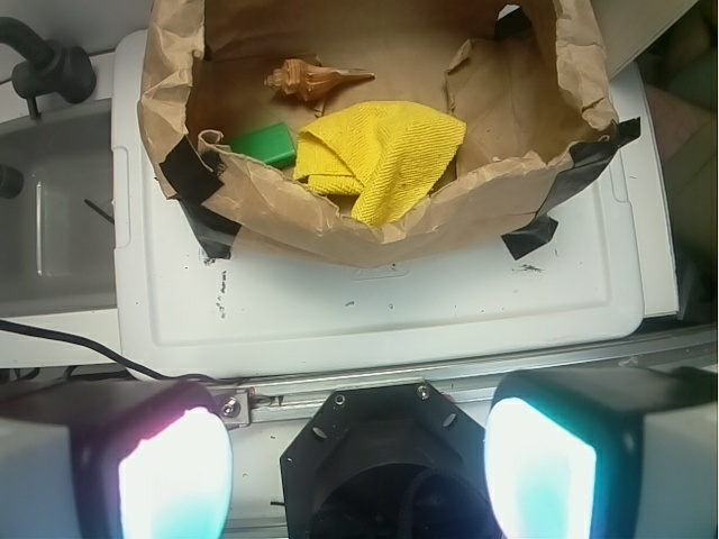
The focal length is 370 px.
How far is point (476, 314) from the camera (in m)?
0.280
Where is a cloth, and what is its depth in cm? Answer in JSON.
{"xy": [389, 152], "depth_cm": 24.7}
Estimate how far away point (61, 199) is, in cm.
31.7
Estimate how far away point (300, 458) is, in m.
0.245
